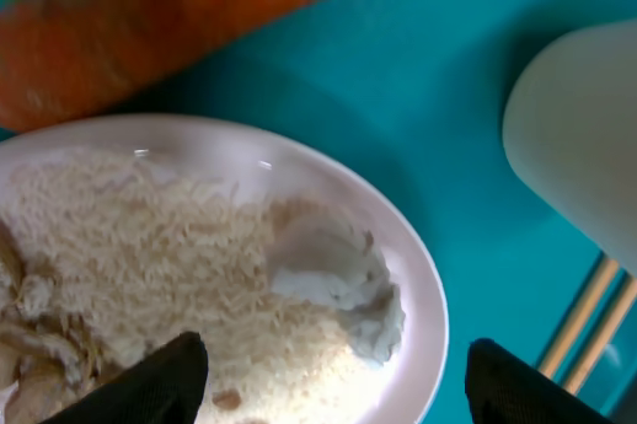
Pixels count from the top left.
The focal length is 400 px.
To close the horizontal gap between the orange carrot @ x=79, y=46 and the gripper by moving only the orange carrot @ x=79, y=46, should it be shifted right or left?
Right.
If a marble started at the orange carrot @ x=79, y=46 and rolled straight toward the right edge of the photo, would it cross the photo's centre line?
Yes.
